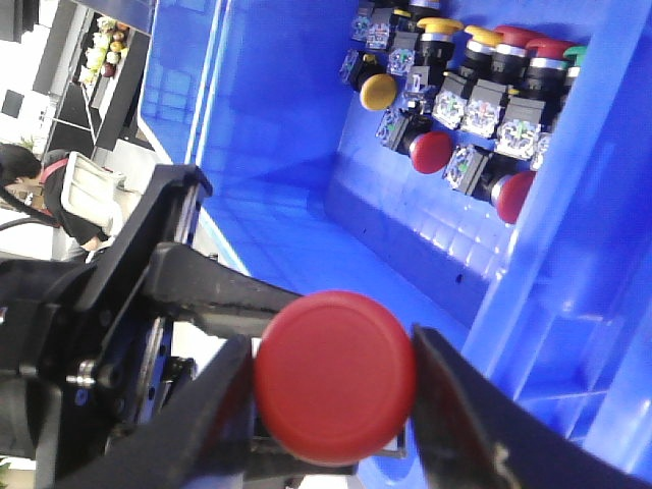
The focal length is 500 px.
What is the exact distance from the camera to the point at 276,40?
49.4 centimetres

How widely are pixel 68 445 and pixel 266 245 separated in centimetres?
29.7

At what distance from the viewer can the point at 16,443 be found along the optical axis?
0.15 metres

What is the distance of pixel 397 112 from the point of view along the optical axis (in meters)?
0.44

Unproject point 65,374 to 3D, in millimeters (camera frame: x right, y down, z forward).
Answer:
(-82, 43, 156)

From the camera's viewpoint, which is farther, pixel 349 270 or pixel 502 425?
pixel 349 270

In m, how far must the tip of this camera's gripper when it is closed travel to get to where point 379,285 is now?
0.31

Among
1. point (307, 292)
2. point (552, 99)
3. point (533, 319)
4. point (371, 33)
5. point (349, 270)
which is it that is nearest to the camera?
point (533, 319)

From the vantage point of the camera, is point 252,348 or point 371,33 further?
point 371,33

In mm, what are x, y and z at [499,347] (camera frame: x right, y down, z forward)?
(60, 40, 177)

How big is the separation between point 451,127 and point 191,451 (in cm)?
33.9

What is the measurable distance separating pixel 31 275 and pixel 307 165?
0.40m

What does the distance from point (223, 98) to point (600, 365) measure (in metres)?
0.40

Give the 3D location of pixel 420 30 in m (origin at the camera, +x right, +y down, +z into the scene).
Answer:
(0.077, -0.173, 0.427)

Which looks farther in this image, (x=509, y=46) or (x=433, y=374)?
(x=509, y=46)

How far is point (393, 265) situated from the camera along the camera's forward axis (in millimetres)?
461

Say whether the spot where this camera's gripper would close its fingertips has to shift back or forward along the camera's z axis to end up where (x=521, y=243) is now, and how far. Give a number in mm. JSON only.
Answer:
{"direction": "forward", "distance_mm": 52}

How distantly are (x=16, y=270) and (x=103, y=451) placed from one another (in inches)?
2.67

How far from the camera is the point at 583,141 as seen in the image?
156 millimetres

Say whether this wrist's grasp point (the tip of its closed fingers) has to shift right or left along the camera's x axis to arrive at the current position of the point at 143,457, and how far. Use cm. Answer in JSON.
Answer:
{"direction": "left", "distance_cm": 2.7}

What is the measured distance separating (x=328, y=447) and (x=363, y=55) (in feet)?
1.50

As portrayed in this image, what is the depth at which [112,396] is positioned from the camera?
16.8 centimetres

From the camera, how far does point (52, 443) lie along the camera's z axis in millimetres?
147

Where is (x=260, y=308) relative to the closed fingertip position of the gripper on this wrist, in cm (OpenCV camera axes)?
(-2.4, -0.7, 5.0)

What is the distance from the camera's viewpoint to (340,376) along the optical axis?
0.325 feet

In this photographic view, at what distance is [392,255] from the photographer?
0.46 m

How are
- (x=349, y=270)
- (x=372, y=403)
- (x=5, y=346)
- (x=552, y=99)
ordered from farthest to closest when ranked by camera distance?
(x=349, y=270), (x=552, y=99), (x=5, y=346), (x=372, y=403)
